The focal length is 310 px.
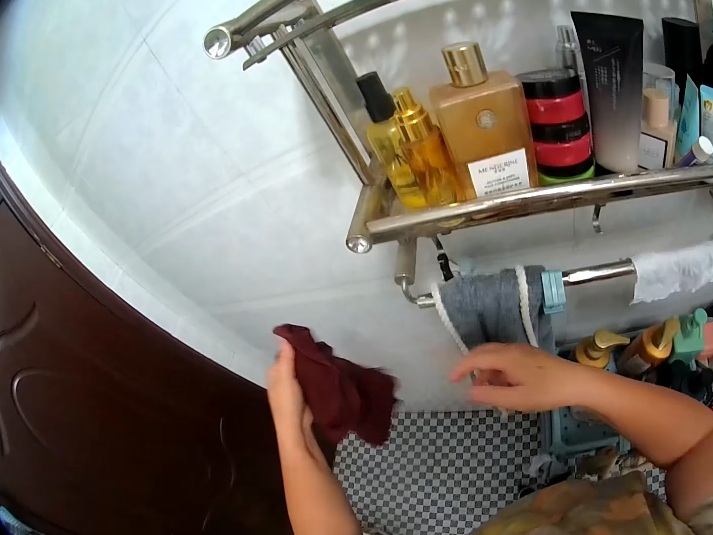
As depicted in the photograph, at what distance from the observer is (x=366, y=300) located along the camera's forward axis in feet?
2.25

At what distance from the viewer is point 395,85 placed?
295 mm

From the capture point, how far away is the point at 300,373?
1.179 feet

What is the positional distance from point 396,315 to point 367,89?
22.16 inches

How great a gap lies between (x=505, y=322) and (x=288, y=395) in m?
0.27

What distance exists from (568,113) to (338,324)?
2.269 ft

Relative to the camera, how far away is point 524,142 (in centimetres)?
20.2

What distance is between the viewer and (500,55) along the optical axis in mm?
238

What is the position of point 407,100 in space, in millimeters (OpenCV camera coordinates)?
(34, -126, 208)

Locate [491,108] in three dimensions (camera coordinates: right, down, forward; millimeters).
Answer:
(93, -115, 186)

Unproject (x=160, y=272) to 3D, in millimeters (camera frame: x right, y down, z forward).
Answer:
(-585, 13, 788)

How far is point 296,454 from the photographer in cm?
32.0

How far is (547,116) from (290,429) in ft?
1.34

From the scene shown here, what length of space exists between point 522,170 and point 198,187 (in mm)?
497

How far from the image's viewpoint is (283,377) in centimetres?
34.4

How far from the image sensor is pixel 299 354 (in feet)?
1.19

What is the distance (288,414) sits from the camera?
329mm

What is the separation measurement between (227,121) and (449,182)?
312 millimetres
